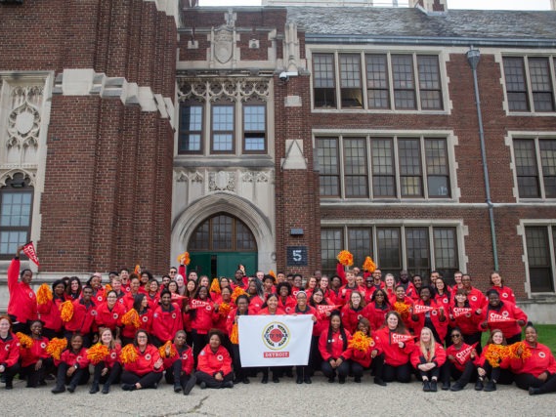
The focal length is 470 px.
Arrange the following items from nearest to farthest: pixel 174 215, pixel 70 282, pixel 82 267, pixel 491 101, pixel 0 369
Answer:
1. pixel 0 369
2. pixel 70 282
3. pixel 82 267
4. pixel 174 215
5. pixel 491 101

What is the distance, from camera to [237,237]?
14.9 m

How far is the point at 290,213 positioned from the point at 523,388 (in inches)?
329

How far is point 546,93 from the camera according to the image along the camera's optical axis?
1777 centimetres

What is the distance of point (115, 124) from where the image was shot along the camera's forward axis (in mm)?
11790

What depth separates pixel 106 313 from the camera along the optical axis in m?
7.60

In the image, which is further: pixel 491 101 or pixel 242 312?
pixel 491 101

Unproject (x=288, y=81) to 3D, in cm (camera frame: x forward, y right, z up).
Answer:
(1514, 35, 411)

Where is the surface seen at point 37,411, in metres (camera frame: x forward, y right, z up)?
(5.66, -2.92, -2.47)

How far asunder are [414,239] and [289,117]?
20.1 feet

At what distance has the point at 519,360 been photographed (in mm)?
6826

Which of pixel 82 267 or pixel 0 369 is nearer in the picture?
pixel 0 369

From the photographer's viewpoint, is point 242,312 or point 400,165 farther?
point 400,165

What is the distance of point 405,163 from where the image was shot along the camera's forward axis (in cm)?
1695

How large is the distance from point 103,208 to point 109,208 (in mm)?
164

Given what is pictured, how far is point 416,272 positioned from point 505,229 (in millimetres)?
3485

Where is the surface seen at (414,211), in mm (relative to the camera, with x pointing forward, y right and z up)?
(16311, 4751, -102)

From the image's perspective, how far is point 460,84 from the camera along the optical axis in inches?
683

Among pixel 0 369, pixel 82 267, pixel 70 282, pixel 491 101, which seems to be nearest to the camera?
pixel 0 369

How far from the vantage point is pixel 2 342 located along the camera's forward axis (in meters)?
6.98

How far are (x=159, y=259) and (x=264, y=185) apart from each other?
398cm

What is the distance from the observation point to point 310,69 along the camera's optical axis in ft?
56.3

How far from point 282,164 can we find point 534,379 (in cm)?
938
